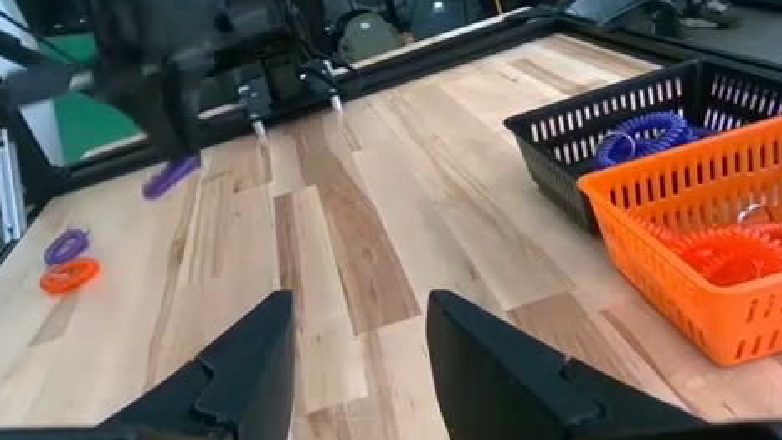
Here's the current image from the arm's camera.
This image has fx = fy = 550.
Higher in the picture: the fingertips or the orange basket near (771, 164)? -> the orange basket near (771, 164)
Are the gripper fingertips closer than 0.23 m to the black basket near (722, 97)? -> no
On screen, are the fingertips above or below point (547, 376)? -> above
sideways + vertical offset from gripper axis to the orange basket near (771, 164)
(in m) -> right 0.244 m, then down 0.022 m
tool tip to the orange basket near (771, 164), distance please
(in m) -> 0.317 m
